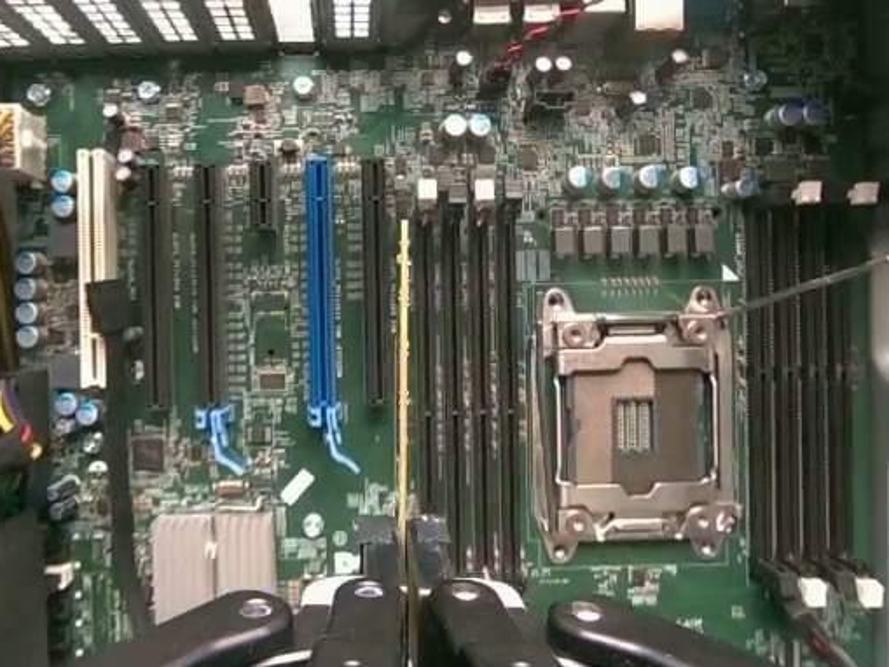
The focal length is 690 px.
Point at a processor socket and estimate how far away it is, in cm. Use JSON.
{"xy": [631, 425], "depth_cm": 25.7}
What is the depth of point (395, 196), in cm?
25.9
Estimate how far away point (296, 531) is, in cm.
26.0
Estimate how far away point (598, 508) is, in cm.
25.3
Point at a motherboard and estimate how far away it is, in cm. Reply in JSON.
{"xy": [442, 280], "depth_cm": 25.6}
